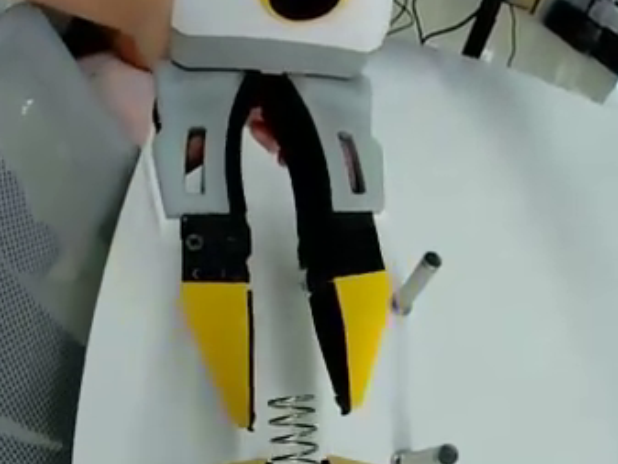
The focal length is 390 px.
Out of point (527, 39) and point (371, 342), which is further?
point (527, 39)

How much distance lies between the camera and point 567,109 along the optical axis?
51.9cm

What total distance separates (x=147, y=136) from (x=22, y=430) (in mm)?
267

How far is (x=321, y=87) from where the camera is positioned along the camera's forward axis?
14.6 centimetres

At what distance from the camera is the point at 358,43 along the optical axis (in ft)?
0.41

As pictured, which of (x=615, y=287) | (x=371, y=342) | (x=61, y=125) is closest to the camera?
(x=371, y=342)

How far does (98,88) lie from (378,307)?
1.005 ft

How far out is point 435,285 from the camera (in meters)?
0.27

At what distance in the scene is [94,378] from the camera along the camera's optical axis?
0.644 ft

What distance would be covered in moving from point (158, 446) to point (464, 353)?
0.670 ft

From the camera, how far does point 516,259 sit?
0.983ft

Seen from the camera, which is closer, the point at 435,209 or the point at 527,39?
the point at 435,209

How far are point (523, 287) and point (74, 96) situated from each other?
0.39 meters

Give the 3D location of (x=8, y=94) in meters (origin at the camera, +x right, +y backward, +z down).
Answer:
(-0.191, -0.186, -0.100)

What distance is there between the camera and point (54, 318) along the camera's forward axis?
0.696ft

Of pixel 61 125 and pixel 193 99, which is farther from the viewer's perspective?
pixel 61 125

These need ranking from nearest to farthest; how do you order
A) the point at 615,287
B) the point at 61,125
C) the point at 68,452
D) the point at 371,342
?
the point at 371,342
the point at 68,452
the point at 61,125
the point at 615,287

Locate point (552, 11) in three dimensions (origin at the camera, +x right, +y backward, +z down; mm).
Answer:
(2833, -3333, -2700)

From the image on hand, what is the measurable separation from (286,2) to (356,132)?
2.27 inches

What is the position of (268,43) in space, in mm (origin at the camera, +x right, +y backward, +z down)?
(-13, -122, -65)

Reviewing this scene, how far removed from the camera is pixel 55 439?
0.603 feet

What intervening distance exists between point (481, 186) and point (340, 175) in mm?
260

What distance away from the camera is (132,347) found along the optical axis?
21.3 centimetres
